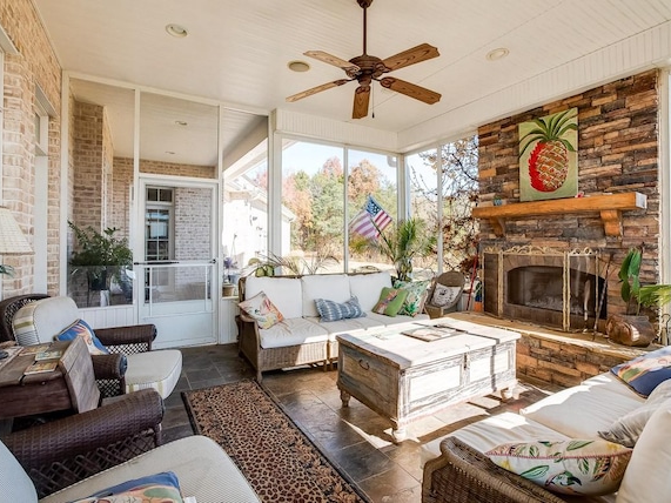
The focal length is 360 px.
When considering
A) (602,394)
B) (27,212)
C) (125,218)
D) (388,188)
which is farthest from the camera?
(388,188)

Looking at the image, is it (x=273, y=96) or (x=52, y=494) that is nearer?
(x=52, y=494)

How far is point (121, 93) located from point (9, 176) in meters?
2.52

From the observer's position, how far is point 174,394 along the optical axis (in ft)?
10.4

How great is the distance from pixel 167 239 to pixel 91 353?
255 cm

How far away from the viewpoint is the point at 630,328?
3.17 m

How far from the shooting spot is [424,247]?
575cm

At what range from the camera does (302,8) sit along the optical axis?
2.87 metres

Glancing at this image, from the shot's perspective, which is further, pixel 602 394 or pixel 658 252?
pixel 658 252

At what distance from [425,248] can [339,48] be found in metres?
3.27

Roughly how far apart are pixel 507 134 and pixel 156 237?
182 inches

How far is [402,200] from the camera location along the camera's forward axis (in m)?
6.22

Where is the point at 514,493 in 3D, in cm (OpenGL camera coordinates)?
(54, -73, -109)

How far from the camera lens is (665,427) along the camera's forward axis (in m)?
0.97

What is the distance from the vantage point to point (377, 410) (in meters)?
2.47

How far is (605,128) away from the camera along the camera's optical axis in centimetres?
366

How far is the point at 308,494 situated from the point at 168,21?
367 cm

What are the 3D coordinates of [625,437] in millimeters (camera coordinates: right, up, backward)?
(1081, -694, -1350)

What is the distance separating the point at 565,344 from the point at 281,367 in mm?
2732

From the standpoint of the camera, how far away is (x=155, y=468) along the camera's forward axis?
1.36m

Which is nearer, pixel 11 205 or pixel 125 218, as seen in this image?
pixel 11 205

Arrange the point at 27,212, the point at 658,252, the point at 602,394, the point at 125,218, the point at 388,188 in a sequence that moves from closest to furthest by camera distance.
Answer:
the point at 602,394, the point at 27,212, the point at 658,252, the point at 125,218, the point at 388,188

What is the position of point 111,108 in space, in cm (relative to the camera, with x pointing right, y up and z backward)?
(-287, 183, -458)
